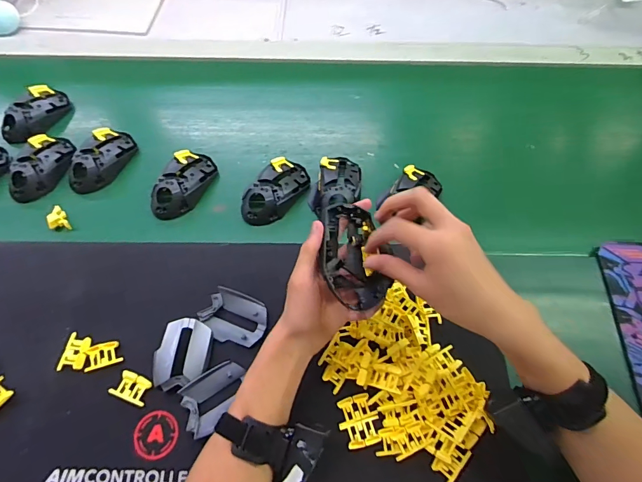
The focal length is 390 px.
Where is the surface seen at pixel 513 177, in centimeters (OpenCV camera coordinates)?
(69.0, -22.8, 139.8)

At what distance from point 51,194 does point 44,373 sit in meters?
0.27

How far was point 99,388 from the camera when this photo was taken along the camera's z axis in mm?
457

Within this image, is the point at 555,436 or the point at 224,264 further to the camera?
the point at 224,264

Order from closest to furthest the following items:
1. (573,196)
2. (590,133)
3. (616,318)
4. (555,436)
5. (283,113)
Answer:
(555,436) → (616,318) → (283,113) → (590,133) → (573,196)

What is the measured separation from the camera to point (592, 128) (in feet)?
3.25

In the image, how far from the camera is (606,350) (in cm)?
47.9

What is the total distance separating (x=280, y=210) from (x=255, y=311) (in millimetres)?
154

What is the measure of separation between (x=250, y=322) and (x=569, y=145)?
1.07m

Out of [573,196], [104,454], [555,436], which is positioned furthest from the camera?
[573,196]

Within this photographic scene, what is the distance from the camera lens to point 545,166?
1.23 metres

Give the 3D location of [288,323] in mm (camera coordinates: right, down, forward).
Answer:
(-32, 81, 387)

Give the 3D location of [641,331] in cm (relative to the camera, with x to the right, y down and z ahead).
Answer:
(39.5, 11.2, 48.2)

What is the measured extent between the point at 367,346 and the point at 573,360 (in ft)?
0.66

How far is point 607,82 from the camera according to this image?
35.58 inches

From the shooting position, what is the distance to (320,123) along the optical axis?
26.56 inches

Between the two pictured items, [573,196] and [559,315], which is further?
[573,196]

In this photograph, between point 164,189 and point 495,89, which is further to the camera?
point 495,89

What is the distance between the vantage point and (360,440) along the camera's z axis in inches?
16.74

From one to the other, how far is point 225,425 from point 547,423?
0.30 metres

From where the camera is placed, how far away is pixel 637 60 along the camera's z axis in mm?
747

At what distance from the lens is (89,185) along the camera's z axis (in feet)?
1.93

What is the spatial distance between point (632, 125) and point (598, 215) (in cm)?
31.2
